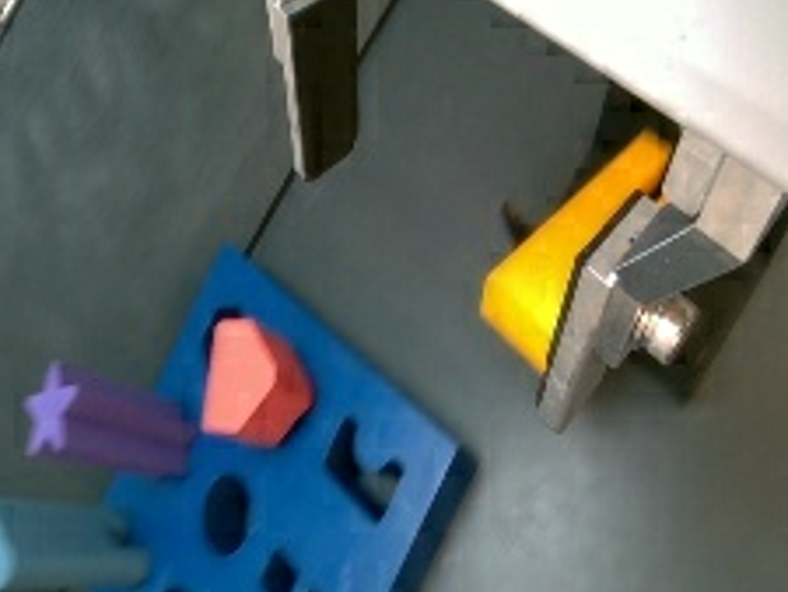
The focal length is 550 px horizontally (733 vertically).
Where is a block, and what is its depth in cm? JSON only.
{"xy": [257, 387], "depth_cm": 32.6}
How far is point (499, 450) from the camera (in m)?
0.363
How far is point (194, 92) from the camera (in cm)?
43.6
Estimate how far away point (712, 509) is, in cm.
30.8
